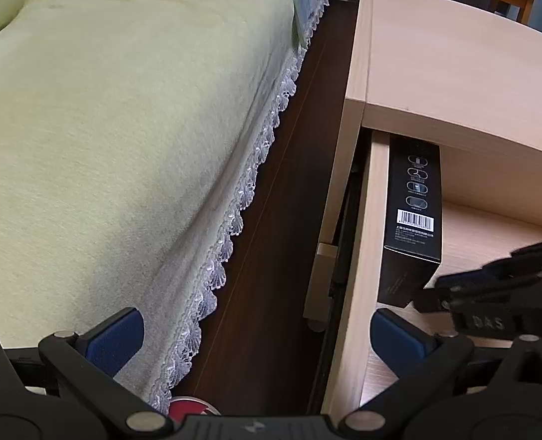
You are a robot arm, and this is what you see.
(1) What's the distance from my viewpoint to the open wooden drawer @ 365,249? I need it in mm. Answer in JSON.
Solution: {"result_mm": 231}
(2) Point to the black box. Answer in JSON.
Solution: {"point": [414, 208]}
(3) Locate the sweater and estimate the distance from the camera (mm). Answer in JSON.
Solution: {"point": null, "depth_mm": null}
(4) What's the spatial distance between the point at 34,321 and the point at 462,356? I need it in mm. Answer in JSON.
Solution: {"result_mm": 267}
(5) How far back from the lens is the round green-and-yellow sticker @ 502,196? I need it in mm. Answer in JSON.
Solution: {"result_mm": null}
